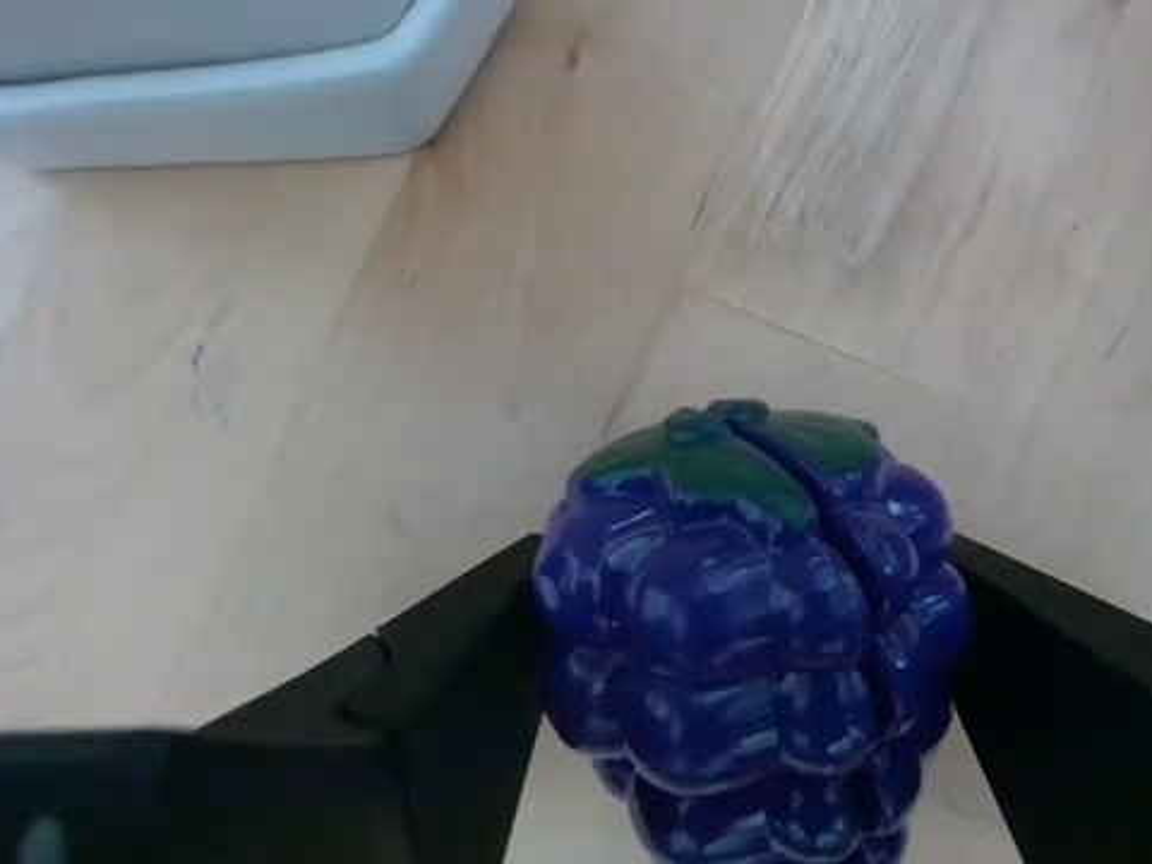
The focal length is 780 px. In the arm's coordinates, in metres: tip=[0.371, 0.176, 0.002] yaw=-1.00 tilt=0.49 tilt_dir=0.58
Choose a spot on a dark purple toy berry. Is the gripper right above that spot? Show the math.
Dark purple toy berry: at (747, 637)
Where the gripper would land: (747, 574)
Error right in the picture: about -0.003 m
Error up in the picture: about -0.004 m
Picture right, in the arm's axes = (cos(yaw), sin(yaw)) = (cos(-1.00), sin(-1.00)) = (0.540, -0.841)
Picture up, in the arm's axes = (-sin(yaw), cos(yaw)) = (0.841, 0.540)
Move = error right * picture right + error up * picture up = -0.003 * (0.540, -0.841) + (-0.004) * (0.841, 0.540) = (-0.005, 0.000) m
Goal = tip + move = (0.371, 0.176) + (-0.005, 0.000) = (0.366, 0.176) m
Length of the move = sqrt((-0.005)^2 + 0.000^2) = 0.005 m
Lined up (within 0.02 m)? 0.005 < 0.02, so yes
